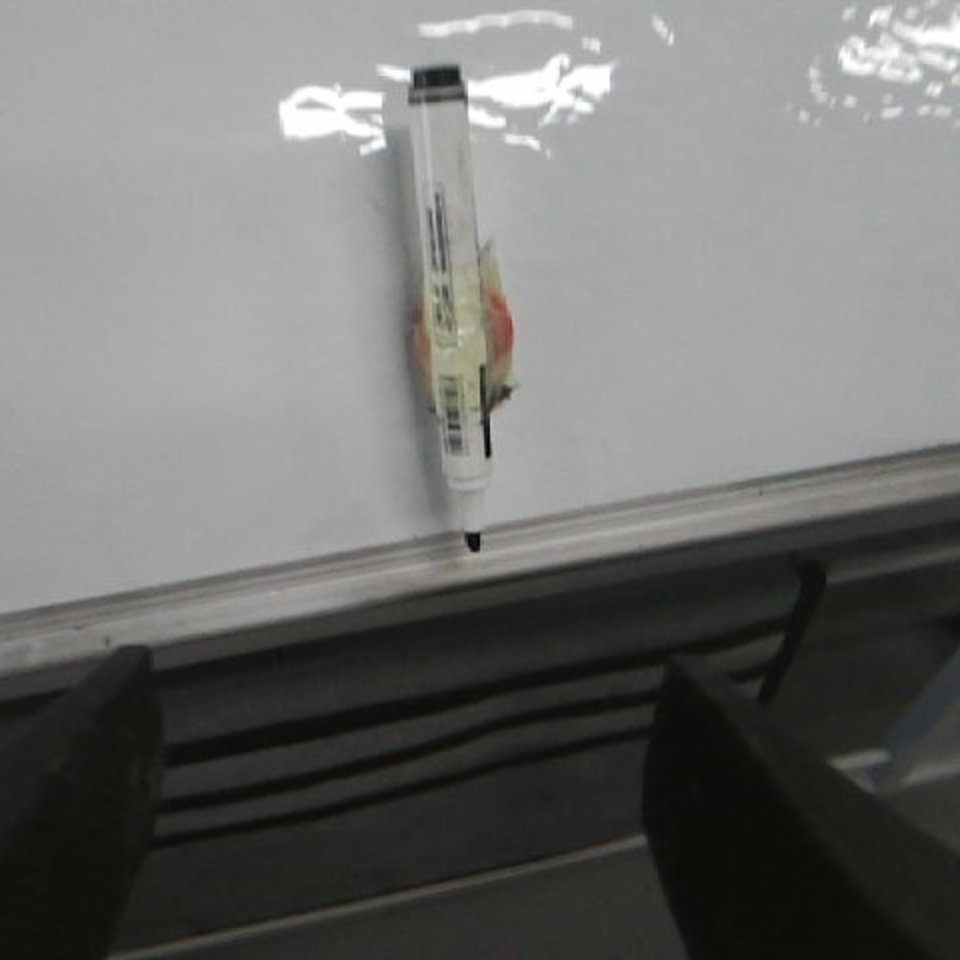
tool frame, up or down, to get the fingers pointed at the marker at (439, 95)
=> up
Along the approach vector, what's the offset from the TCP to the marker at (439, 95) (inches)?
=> 6.4 inches
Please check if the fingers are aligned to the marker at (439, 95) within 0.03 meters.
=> no
